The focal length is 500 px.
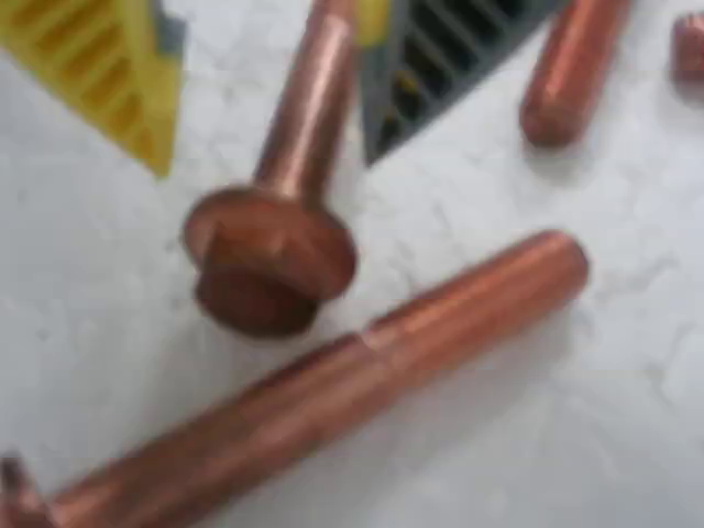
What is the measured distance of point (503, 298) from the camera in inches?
5.45

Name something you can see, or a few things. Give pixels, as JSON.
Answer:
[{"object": "long bolt", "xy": [331, 385]}]
